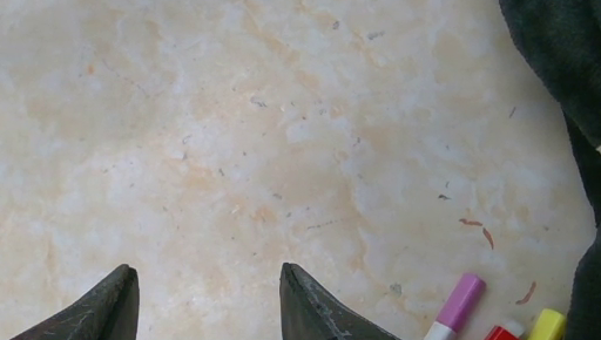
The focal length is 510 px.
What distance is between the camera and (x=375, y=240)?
294mm

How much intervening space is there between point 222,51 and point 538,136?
194mm

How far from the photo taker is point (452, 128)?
0.307 m

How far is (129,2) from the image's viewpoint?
356 millimetres

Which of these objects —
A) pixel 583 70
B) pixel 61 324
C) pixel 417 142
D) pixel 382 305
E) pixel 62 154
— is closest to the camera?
pixel 61 324

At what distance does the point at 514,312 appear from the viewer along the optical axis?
0.907ft

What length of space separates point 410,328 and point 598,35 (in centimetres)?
16.0

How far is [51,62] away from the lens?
35.1 centimetres

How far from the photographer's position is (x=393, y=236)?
0.963 ft

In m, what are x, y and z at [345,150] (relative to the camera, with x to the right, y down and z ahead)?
(0.025, -0.011, 0.310)

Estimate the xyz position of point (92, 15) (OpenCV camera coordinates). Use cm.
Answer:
(-15.1, -11.2, 35.7)

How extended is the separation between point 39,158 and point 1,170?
31 mm

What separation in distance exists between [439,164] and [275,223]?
9.9cm

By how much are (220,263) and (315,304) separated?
19.7 centimetres

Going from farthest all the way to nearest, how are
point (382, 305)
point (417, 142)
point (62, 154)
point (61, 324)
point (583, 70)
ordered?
1. point (62, 154)
2. point (417, 142)
3. point (382, 305)
4. point (583, 70)
5. point (61, 324)

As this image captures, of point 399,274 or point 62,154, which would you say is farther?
point 62,154

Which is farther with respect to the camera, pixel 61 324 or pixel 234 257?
pixel 234 257

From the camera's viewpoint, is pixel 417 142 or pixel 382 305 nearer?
pixel 382 305

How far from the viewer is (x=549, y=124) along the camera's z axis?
0.990ft

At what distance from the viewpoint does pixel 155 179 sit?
1.042ft

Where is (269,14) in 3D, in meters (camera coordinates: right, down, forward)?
(-0.022, -0.101, 0.340)

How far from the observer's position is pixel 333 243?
29.5 cm

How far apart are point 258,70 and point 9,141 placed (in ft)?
0.603
